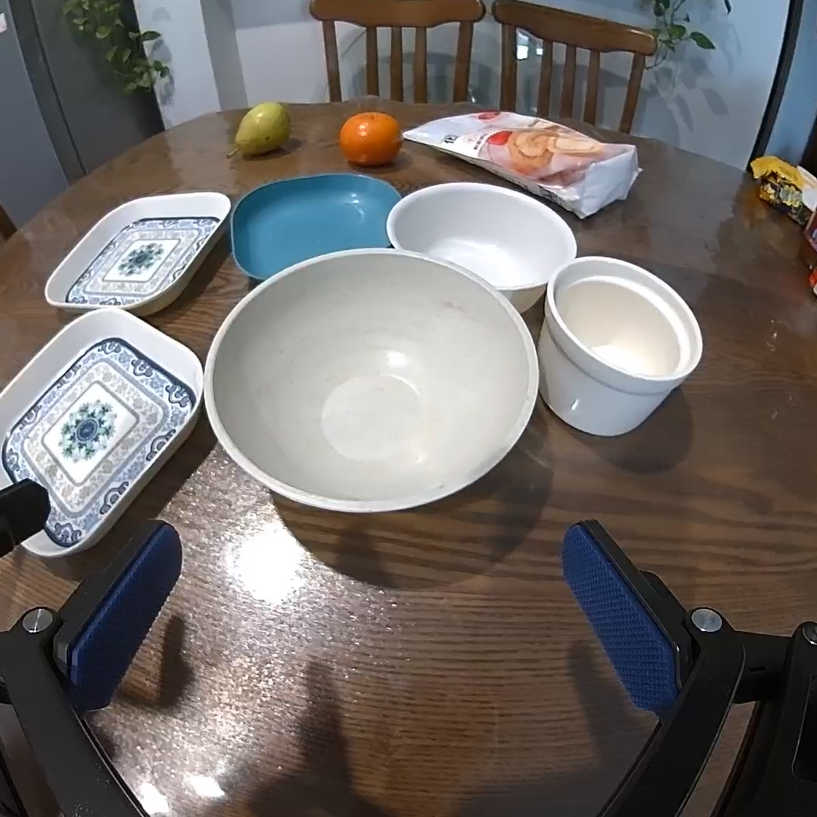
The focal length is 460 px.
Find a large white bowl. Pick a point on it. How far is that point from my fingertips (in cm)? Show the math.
Where the fingertips would meet: pixel (376, 516), depth ≈ 12.9 cm
Large white bowl: pixel (370, 380), depth ≈ 24.0 cm
Ahead = object depth − fingertip depth = 24.0 − 12.9 = 11.1 cm
Right of the fingertips ≈ -0.2 cm
Down from the fingertips ≈ -4.2 cm
Straight-line distance = √(ahead² + right² + down²) = √(11.1² + (-0.2)² + (-4.2)²) = 11.9 cm
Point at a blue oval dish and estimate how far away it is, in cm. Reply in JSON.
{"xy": [285, 223], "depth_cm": 33.9}
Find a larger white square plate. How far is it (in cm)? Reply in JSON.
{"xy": [108, 400], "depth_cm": 24.7}
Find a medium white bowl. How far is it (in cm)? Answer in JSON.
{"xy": [506, 237], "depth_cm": 29.4}
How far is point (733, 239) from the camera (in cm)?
34.2
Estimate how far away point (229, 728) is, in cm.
14.5
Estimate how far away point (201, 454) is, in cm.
22.7
